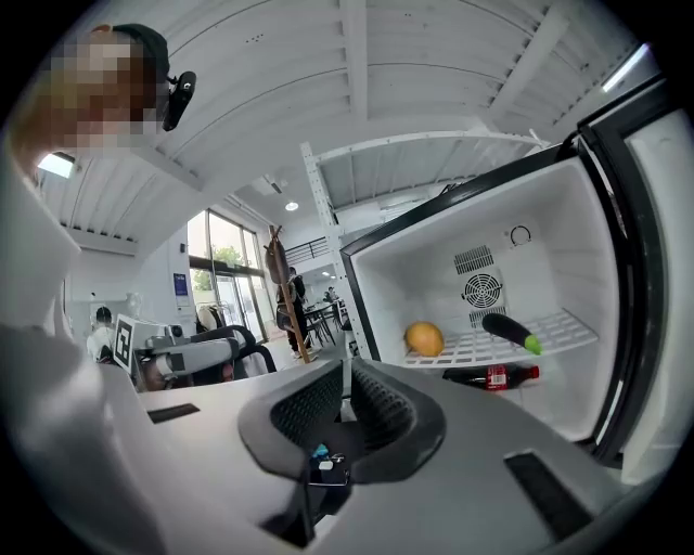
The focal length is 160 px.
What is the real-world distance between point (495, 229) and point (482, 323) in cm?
21.7

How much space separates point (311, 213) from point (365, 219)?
606.9 cm

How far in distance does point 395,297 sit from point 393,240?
15.7 cm

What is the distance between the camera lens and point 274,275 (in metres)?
0.939

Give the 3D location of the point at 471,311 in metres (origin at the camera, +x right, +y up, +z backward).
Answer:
(0.293, -0.078, -0.336)

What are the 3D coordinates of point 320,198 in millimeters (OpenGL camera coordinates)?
(-125, 359, -689)

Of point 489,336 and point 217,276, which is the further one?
point 217,276

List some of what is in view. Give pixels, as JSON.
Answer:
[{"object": "red label", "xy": [493, 378]}]

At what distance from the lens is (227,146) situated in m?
1.137

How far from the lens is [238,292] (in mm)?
4300

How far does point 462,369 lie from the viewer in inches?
13.51

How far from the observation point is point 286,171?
3.823m

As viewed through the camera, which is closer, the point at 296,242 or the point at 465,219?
the point at 465,219

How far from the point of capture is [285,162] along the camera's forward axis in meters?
1.396

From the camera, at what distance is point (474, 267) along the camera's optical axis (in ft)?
1.059

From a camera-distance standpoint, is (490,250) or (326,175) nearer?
(490,250)

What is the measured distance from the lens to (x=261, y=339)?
4650mm

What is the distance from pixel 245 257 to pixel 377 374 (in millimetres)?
6125
